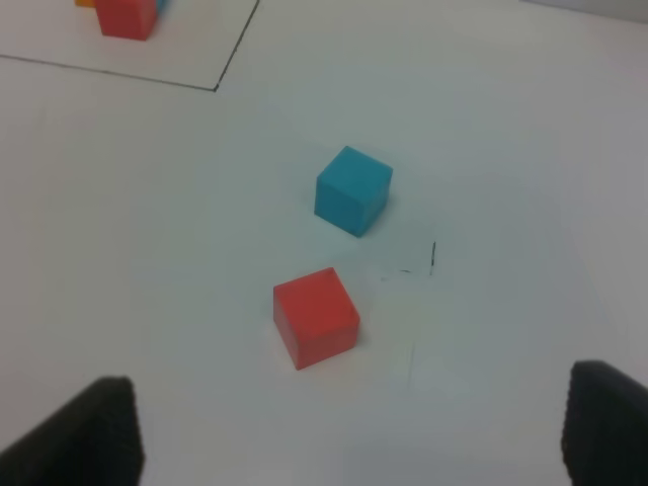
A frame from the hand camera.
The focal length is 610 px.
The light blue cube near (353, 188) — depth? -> 414 mm
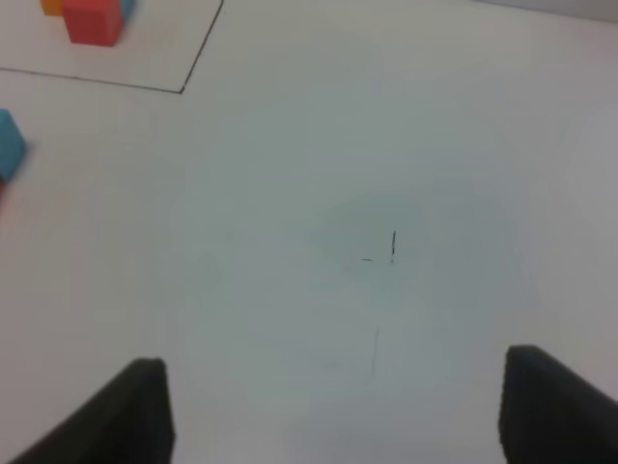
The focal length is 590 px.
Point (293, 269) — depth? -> 415 mm
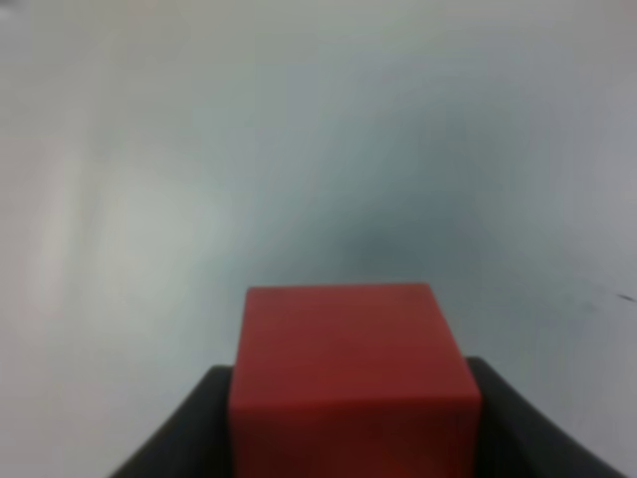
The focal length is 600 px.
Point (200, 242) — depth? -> 235 mm
